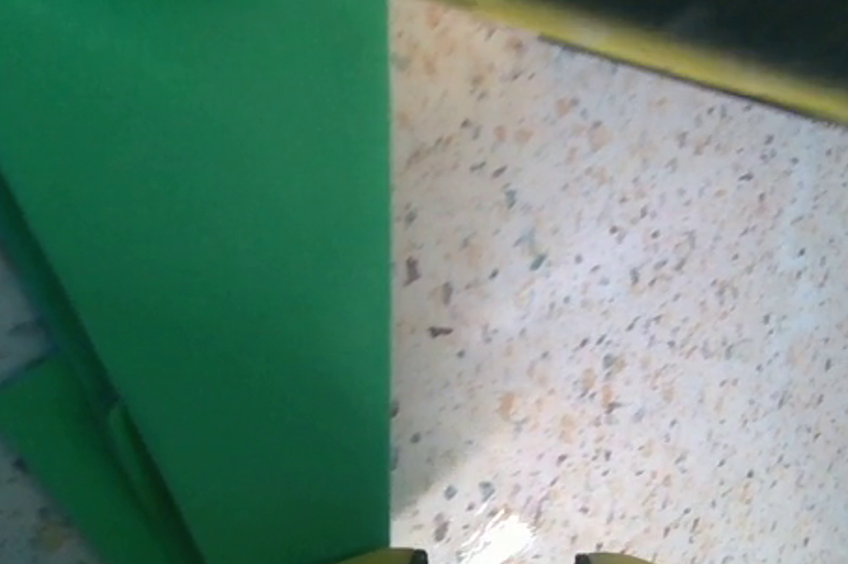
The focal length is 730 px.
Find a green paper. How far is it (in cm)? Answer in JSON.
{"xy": [169, 84], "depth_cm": 6.6}
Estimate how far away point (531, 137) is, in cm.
10.5
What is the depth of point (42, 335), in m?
0.066
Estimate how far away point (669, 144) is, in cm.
13.0
